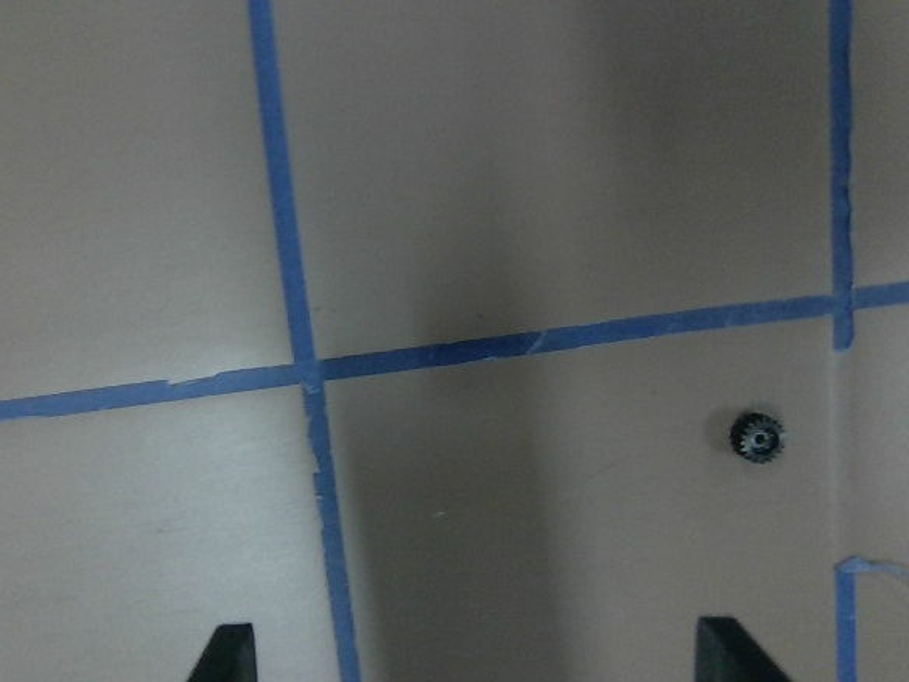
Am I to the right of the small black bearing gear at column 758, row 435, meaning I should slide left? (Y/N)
N
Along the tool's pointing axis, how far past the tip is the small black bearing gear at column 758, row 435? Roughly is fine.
17 centimetres
